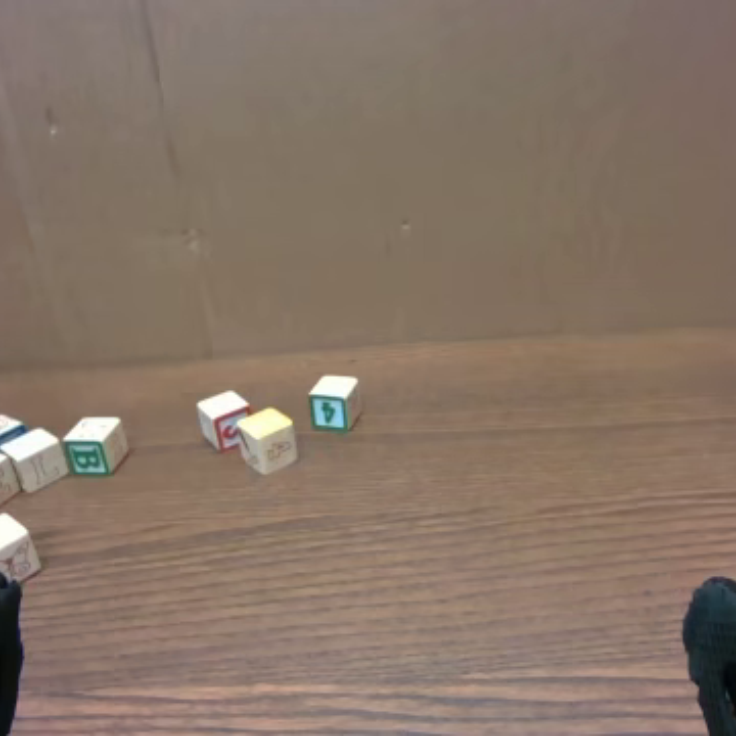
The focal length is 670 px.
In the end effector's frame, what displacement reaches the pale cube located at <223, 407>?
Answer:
left 10.8 cm, down 15.5 cm, forward 34.9 cm
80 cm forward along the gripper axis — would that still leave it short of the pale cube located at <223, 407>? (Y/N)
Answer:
N
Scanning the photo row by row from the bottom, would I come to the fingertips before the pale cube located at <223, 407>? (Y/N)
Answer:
Y
